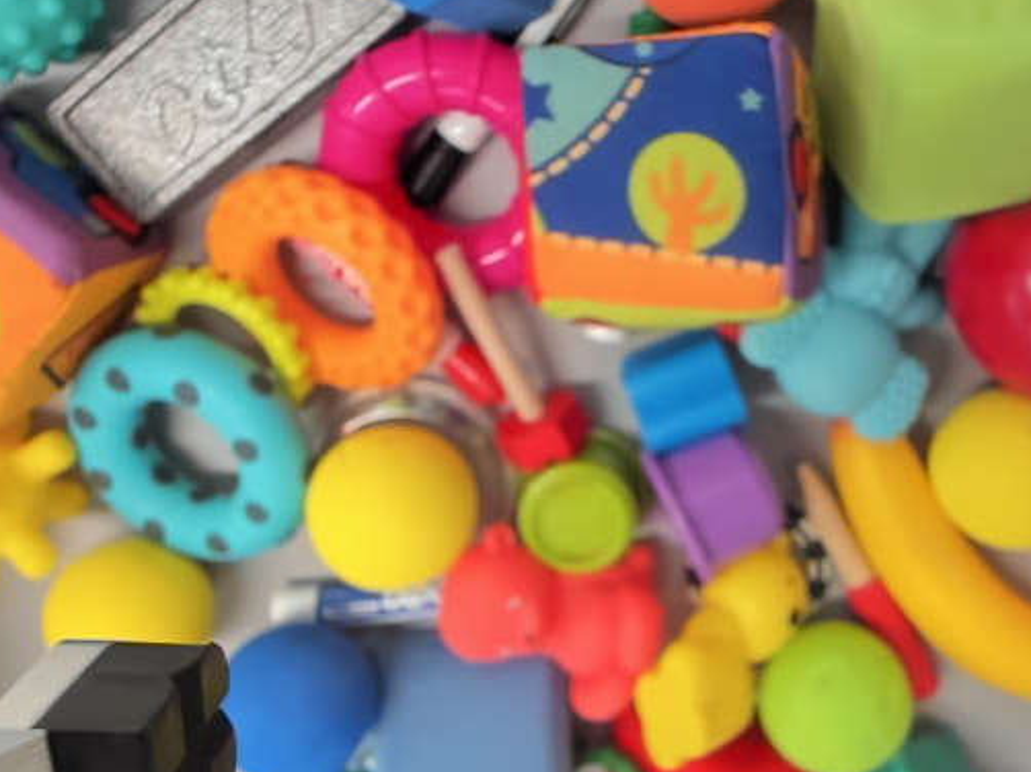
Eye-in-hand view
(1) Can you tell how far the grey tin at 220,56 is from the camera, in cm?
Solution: It's 36.6 cm away.
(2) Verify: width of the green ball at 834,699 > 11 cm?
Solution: No.
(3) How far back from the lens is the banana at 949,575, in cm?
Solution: Looks like 41.0 cm.
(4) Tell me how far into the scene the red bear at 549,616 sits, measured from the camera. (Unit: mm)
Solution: I'd estimate 405 mm.
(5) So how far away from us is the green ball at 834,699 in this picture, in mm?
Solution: That's 406 mm.
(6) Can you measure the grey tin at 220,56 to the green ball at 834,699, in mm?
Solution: Straight line: 327 mm.
